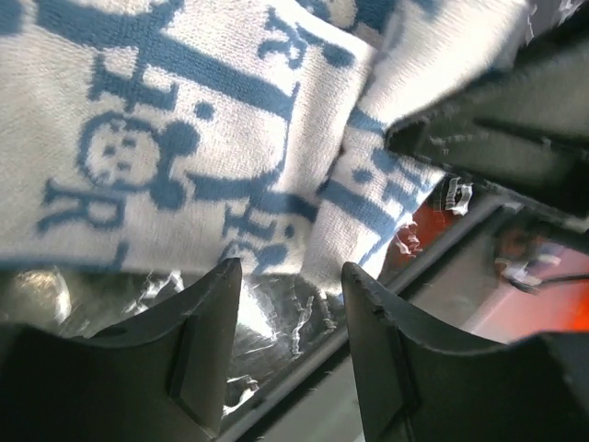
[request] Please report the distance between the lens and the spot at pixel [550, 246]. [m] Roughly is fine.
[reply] about 0.40m
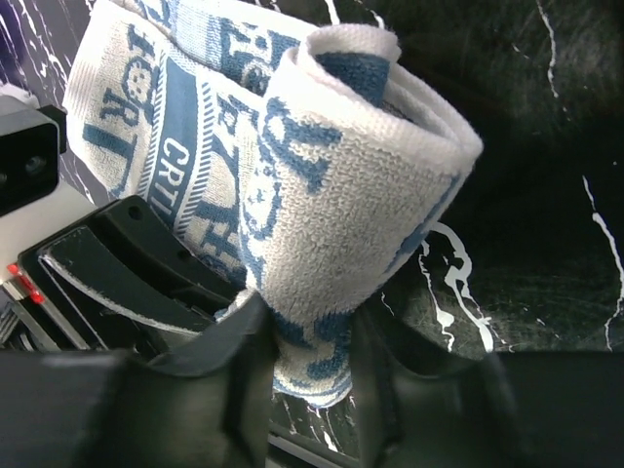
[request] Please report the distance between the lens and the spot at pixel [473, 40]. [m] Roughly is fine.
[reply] about 0.10m
